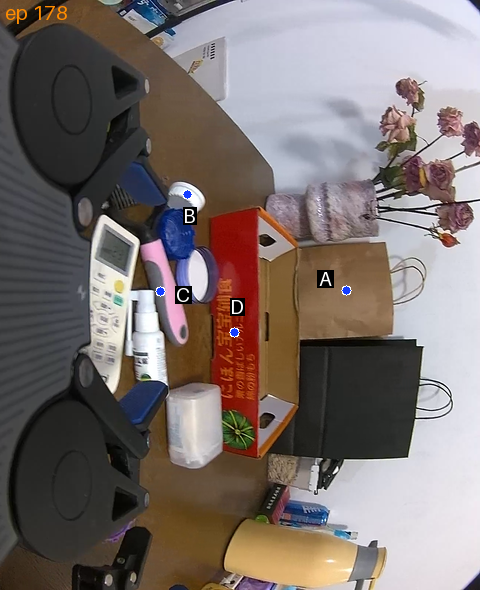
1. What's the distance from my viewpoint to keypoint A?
~55.6 cm.
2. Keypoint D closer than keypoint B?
Nope.
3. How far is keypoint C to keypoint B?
~10.2 cm.
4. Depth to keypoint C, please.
~24.9 cm.
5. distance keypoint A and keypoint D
~32.6 cm.
